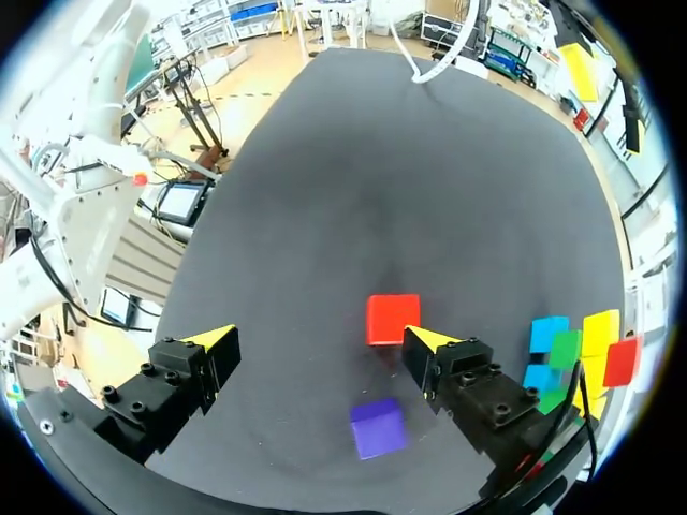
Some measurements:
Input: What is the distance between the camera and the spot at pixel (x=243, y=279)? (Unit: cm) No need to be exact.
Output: 17 cm
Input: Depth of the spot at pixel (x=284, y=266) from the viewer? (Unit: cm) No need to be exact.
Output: 17 cm
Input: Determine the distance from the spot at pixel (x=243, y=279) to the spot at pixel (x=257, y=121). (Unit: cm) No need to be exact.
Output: 163 cm
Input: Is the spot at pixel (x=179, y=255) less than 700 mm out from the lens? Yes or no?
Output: yes
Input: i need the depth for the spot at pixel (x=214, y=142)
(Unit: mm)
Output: 1193 mm
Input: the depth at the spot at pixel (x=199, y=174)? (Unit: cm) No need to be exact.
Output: 107 cm
